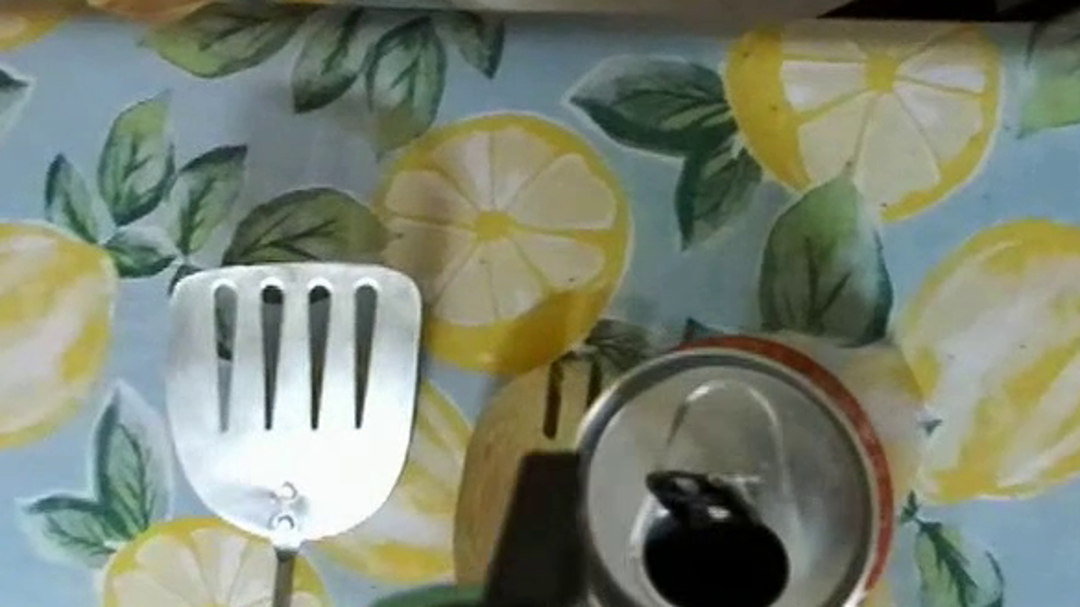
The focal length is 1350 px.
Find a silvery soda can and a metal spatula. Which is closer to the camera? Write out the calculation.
Silvery soda can: pixel (732, 454), depth ≈ 22.7 cm
Metal spatula: pixel (296, 334), depth ≈ 38.1 cm
Compare the depths: 22.7 < 38.1
Closer to the camera: silvery soda can
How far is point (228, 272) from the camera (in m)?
0.375
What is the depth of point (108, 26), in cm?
41.9
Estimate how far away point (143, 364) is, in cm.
41.9
